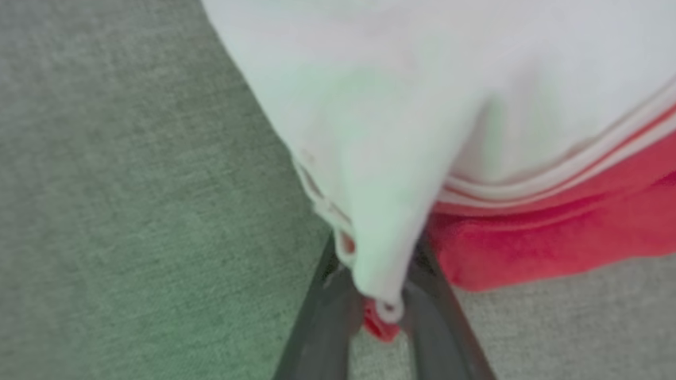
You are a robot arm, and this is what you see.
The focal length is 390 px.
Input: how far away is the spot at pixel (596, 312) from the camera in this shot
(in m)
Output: It's about 0.104 metres away.
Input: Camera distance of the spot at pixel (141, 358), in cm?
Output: It's about 10.7 centimetres away.
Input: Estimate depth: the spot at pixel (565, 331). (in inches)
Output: It's 4.2 inches away.
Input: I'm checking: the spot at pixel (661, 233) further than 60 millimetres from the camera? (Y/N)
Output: Y.
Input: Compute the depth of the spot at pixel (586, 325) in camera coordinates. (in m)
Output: Roughly 0.105 metres from the viewpoint.
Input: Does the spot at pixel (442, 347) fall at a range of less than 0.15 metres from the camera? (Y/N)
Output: Y.
